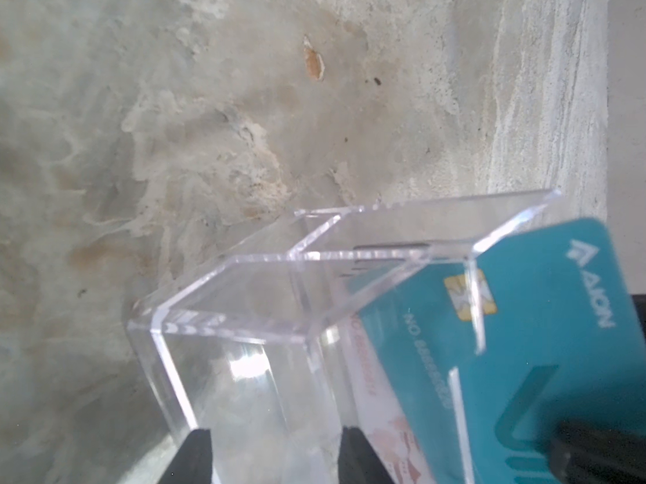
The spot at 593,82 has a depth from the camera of 32 cm.
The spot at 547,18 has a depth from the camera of 24 cm.
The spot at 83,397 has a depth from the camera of 8 cm.
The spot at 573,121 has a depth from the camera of 29 cm.
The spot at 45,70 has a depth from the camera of 7 cm.
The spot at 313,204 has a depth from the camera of 12 cm.
